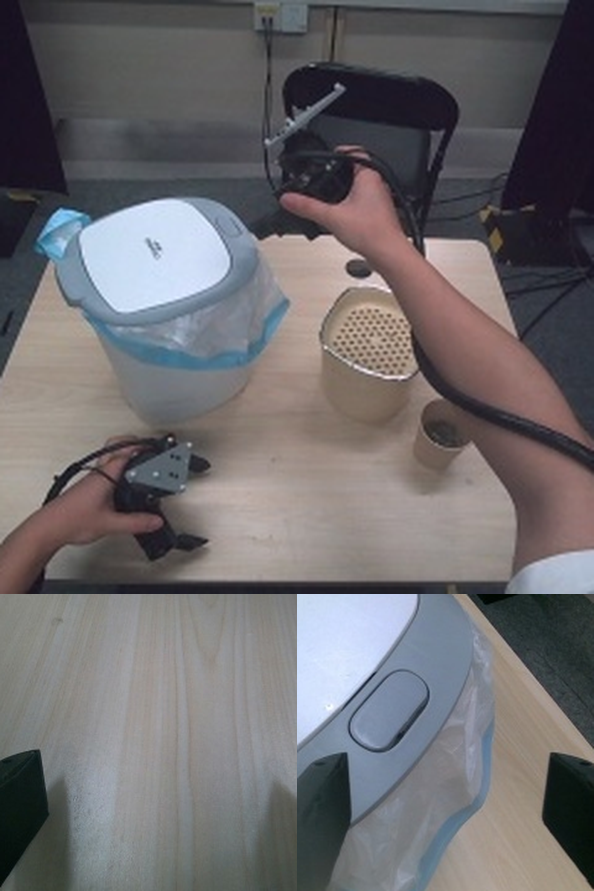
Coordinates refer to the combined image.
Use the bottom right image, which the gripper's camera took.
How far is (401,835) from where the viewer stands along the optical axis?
6.09 inches

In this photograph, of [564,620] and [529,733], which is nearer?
[529,733]

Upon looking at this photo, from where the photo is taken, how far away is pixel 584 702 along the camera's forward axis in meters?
1.31

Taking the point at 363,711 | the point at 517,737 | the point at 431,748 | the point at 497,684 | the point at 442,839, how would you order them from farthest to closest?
the point at 497,684 > the point at 517,737 > the point at 442,839 > the point at 431,748 > the point at 363,711

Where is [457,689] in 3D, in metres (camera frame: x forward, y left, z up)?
(0.152, -0.005, 0.024)

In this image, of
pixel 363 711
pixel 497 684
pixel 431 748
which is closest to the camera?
pixel 363 711

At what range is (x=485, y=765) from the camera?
0.22 m

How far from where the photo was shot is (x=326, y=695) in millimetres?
133

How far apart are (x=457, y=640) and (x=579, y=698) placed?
1267 mm

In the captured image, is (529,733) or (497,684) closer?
(529,733)

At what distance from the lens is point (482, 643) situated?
187mm

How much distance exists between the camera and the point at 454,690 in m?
0.15

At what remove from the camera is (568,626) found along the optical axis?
4.929 feet

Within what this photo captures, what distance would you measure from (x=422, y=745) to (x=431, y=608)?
0.247 feet

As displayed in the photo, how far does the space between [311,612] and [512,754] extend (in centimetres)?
31.5

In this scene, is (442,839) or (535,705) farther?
(535,705)

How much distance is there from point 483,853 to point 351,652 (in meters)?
0.28

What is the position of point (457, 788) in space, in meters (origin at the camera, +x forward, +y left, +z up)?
(0.184, -0.006, -0.025)

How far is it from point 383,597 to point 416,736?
0.07 m

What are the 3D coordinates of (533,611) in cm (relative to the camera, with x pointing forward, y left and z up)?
(152.4, -38.7, 58.0)

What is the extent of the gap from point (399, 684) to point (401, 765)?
3.6 cm

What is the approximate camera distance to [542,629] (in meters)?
1.48

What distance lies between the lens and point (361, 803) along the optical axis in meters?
0.12
